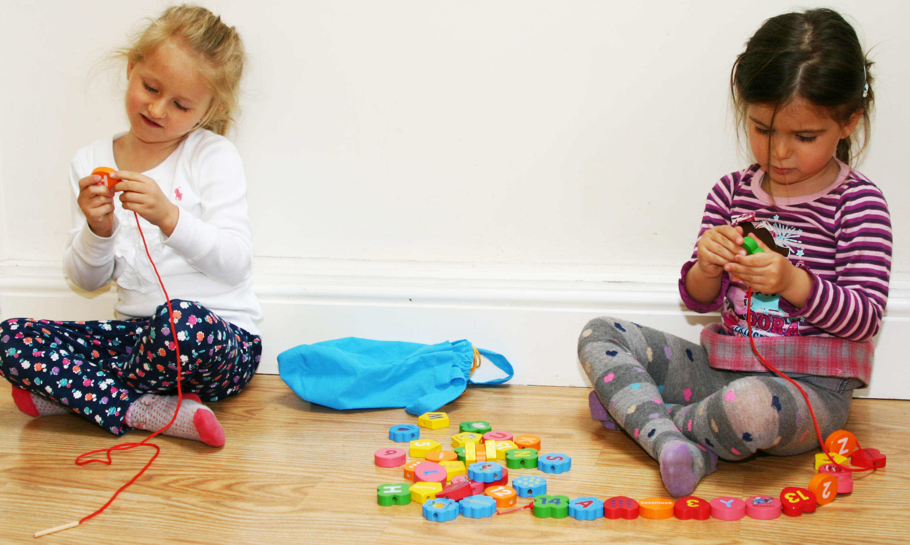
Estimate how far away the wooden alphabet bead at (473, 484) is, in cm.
87.1
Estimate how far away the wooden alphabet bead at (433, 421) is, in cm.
114.4
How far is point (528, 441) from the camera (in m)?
1.021
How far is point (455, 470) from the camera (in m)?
0.926
